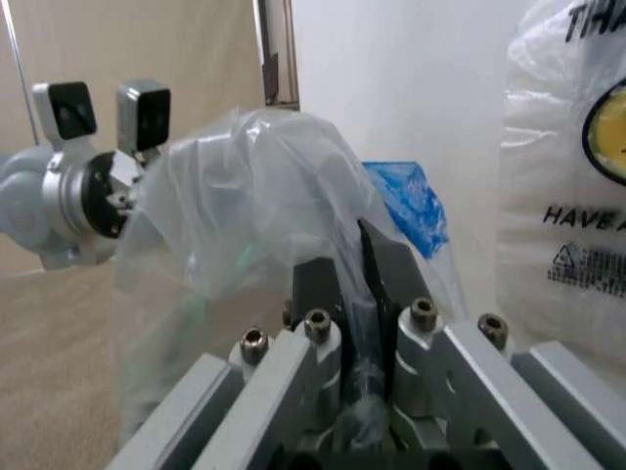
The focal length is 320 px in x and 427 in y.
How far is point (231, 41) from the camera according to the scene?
1.900 metres

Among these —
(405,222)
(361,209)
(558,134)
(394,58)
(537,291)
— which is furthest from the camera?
(394,58)

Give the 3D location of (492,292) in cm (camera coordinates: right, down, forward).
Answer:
(26.9, 6.2, 46.6)

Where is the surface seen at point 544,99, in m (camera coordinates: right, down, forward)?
(0.257, -0.112, 0.345)

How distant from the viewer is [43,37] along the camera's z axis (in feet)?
5.401

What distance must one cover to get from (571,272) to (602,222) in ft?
0.173

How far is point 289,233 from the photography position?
128 mm

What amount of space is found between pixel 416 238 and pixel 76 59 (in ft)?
6.956

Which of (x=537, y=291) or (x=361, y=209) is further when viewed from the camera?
(x=537, y=291)

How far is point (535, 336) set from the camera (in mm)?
408

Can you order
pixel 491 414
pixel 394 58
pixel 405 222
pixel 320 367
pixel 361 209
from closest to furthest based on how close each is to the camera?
pixel 491 414
pixel 320 367
pixel 361 209
pixel 405 222
pixel 394 58

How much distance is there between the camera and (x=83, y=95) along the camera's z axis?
317mm

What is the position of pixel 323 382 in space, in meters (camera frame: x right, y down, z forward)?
(0.004, 0.031, 0.089)

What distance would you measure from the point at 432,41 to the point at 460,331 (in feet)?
1.668

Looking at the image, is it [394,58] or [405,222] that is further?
[394,58]

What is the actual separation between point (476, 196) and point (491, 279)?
9.4 cm

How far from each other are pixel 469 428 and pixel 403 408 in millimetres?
25

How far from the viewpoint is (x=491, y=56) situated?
416mm

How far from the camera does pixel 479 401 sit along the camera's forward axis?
2.73 inches

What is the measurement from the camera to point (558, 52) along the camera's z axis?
328 millimetres

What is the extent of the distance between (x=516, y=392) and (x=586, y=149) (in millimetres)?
358

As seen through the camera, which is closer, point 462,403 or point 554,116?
point 462,403

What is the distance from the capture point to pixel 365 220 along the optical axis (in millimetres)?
130
